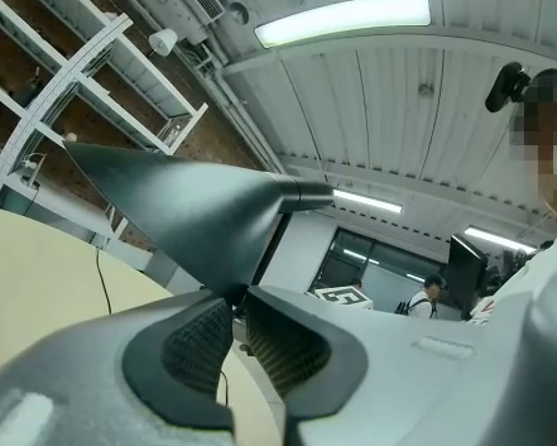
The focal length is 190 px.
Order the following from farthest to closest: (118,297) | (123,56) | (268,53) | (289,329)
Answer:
(268,53) > (123,56) > (118,297) > (289,329)

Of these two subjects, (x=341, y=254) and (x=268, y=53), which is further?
(x=341, y=254)

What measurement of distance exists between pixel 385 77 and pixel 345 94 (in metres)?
0.460

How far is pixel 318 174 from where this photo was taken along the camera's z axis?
3588mm

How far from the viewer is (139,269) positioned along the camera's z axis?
204.6 cm

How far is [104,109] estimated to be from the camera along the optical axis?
97.7 centimetres

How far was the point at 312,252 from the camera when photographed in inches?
188.36

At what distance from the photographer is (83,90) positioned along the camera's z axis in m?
0.718

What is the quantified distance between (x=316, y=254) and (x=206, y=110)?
391.8cm

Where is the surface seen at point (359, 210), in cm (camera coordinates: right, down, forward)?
(181.6, -25.5, 427.6)

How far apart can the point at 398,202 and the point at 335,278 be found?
225.4 cm

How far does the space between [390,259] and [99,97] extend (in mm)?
5445

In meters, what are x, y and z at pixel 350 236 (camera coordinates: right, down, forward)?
(1.785, 0.359, 4.787)

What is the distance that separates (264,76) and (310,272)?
13.454 feet

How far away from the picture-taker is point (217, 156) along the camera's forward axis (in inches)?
98.81

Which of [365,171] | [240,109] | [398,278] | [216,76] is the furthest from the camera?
[398,278]

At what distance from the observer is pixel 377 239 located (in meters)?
4.479

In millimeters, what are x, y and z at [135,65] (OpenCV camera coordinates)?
(-1053, -1233, 897)

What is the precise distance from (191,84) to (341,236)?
177.91 inches

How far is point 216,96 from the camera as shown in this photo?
1917 millimetres

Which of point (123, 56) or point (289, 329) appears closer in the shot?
point (289, 329)

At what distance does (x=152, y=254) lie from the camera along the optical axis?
214.0cm

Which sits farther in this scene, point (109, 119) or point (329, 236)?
point (329, 236)
